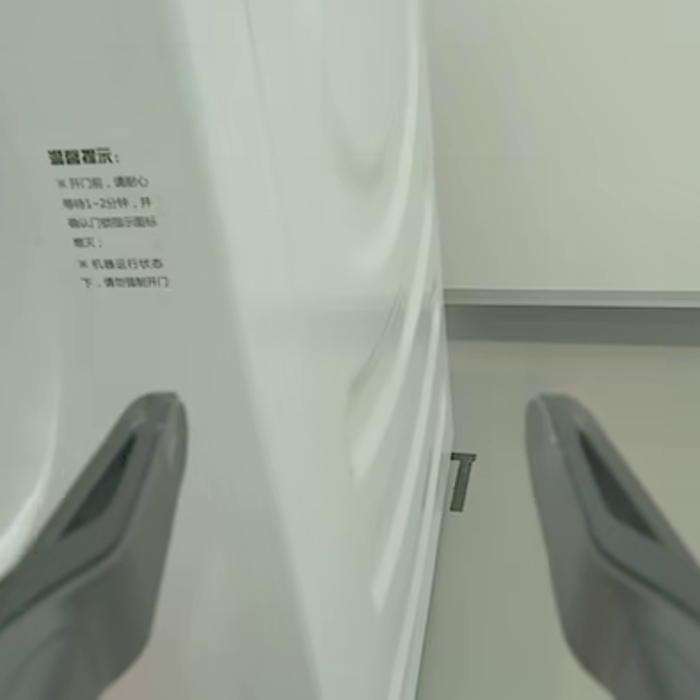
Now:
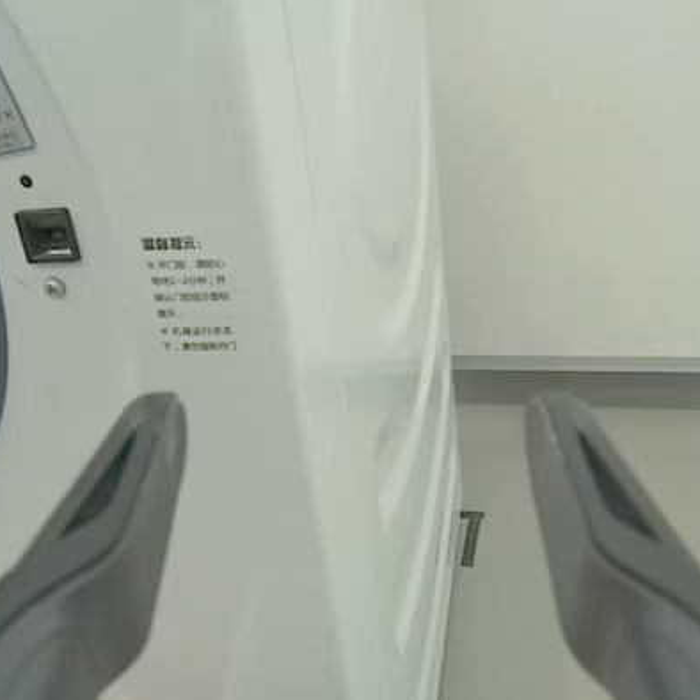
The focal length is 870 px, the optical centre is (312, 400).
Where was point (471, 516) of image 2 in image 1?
[462, 458]
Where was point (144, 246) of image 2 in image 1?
[52, 159]
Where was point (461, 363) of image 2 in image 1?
[453, 297]
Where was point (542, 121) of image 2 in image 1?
[545, 32]
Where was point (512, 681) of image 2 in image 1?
[500, 633]
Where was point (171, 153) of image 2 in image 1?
[76, 43]
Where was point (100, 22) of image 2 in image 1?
out of view
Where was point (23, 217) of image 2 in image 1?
out of view
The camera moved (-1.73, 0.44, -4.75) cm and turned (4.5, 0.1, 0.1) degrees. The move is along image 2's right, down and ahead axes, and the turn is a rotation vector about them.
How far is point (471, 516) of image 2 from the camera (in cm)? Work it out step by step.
Match in image 1: (462, 458)
Lens distortion: small
Corrected for the turn = (462, 458) rotated by (-4.5, -0.1, -0.1) degrees = (462, 527)
Parallax in y = 527 - 516 = 11 px
Pixels from centre = 527 - 400 = 127 px
Depth = (focal length * move down - pixels from centre * move ahead) / parallax = (870 * 0.44 - 127 * (-4.75)) / 11 = (382.8 - (-603.25)) / 11 = 986.05 / 11 = 89.6 cm
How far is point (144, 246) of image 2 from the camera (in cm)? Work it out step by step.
Match in image 1: (52, 159)
Lens distortion: small
Corrected for the turn = (52, 159) rotated by (-4.5, -0.1, -0.1) degrees = (55, 231)
Parallax in x = 55 - 144 = -89 px
Pixels from centre = 55 - 312 = -257 px
Depth = (focal length * move right - pixels from centre * move ahead) / parallax = (870 * (-1.73) - (-257) * (-4.75)) / (-89) = (-1505.1 - 1220.75) / (-89) = -2725.85 / (-89) = 30.6 cm
